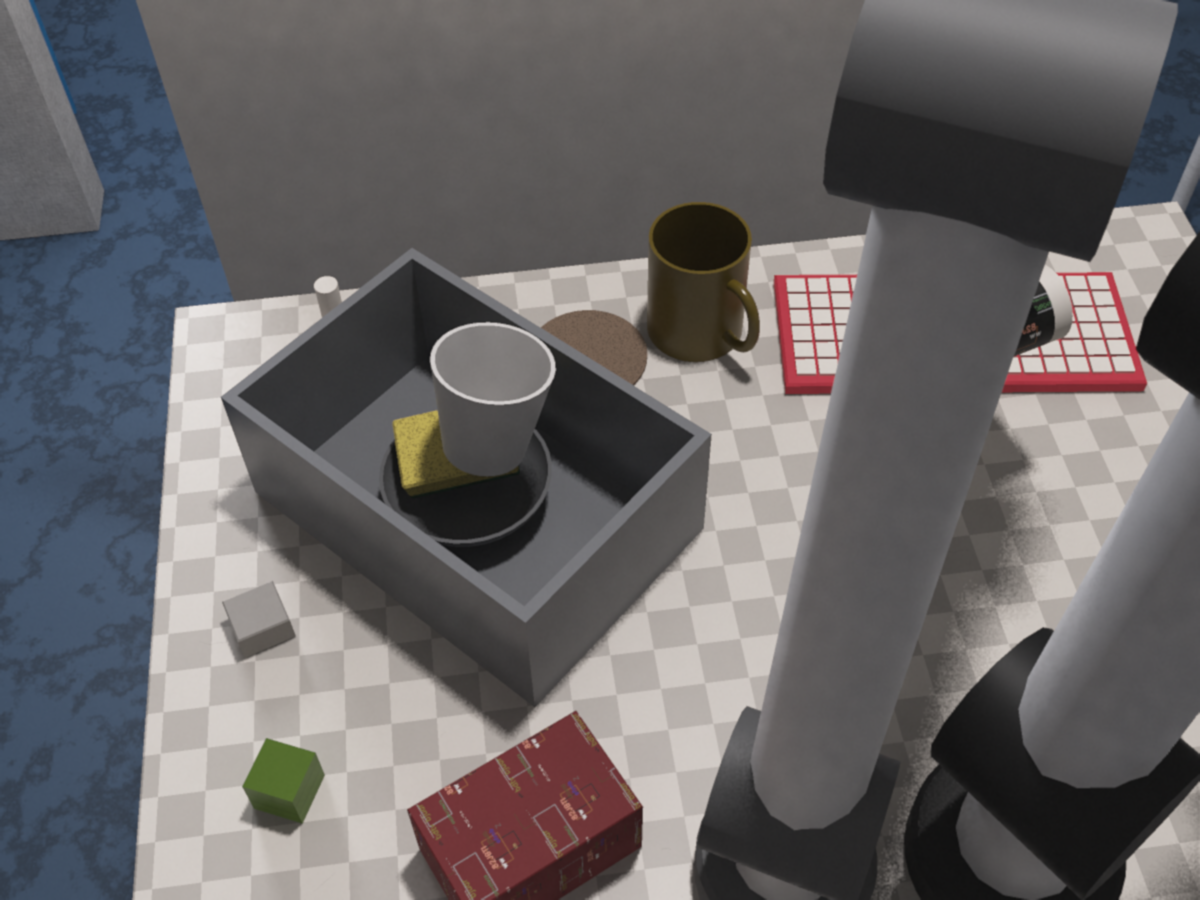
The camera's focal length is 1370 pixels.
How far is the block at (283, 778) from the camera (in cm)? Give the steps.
Actual size ≈ 4.8 cm
Opposite edges: (268, 812), (298, 747)
Size in the image = sqrt((298 - 268)^2 + (812 - 747)^2) = 72 px
Depth = focal length * actual size / size in the image = 1370 * 4.8 / 72 = 91.3 cm
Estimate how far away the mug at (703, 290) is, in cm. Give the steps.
Actual size ≈ 13.4 cm
Opposite edges: (703, 202), (703, 361)
Size in the image = 361 - 202 = 159 px
Depth = focal length * actual size / size in the image = 1370 * 13.4 / 159 = 115.5 cm
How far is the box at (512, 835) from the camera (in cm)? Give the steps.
Actual size ≈ 13.1 cm
Opposite edges: (437, 880), (619, 774)
Size in the image = sqrt((619 - 437)^2 + (880 - 774)^2) = 211 px
Depth = focal length * actual size / size in the image = 1370 * 13.1 / 211 = 85.1 cm
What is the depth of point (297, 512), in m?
1.057
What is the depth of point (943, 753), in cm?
78.7
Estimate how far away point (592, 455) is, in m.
1.097
